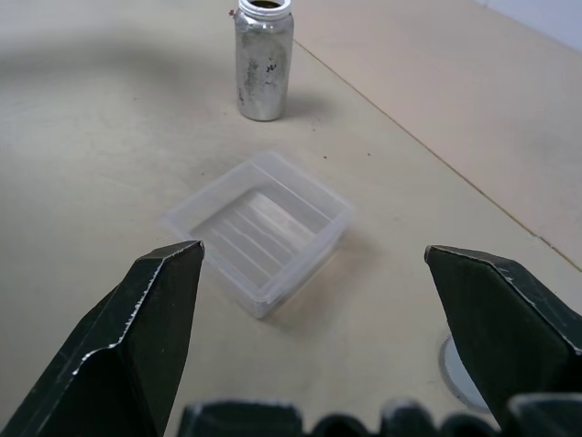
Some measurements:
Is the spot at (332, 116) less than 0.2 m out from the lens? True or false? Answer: False.
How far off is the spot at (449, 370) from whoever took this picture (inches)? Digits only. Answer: 8.9
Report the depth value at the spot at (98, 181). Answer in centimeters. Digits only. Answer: 30.2
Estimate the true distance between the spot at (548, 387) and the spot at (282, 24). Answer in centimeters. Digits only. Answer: 32.0
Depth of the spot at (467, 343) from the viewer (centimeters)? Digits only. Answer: 8.4
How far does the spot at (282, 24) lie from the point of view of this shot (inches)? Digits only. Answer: 12.2
